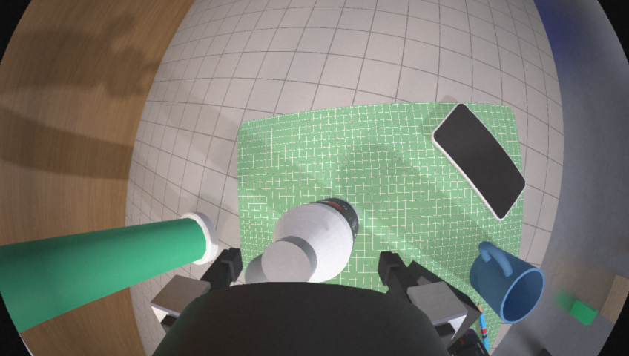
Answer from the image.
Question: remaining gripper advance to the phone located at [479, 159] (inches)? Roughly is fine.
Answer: Close to 4 inches.

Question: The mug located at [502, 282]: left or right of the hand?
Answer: Should be right.

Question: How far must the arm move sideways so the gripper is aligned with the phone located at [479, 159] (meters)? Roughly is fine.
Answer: From here, 0.20 meters right.

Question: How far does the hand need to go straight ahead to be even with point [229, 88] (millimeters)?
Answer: 228 millimeters or so.

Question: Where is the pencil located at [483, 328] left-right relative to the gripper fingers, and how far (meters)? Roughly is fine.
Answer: Best guess: 0.25 meters right.

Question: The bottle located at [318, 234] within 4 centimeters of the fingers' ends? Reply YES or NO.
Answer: YES.

